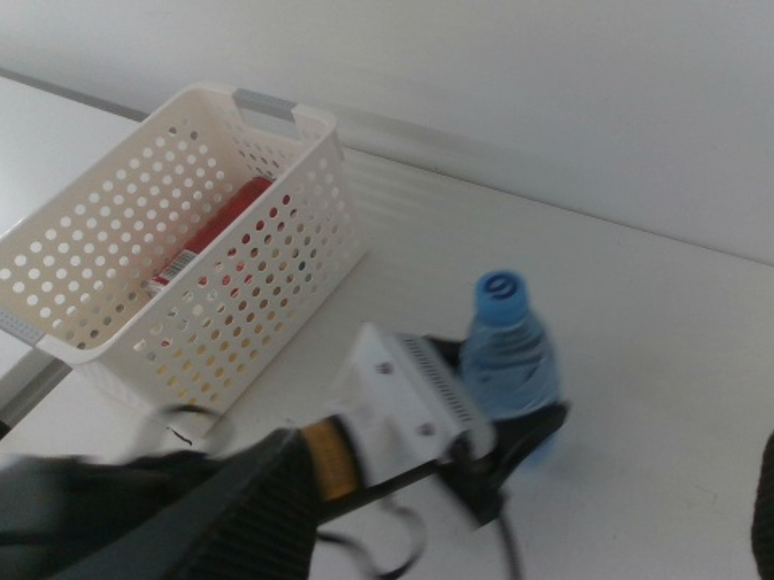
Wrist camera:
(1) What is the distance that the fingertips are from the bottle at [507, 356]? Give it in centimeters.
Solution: 33 cm.
